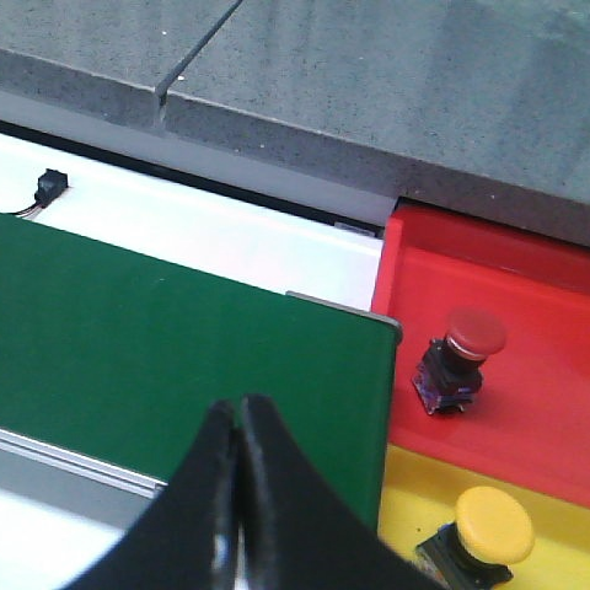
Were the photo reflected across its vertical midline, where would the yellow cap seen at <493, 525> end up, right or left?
left
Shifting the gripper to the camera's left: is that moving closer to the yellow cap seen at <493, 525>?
no
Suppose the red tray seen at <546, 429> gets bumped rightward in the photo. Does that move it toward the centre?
no
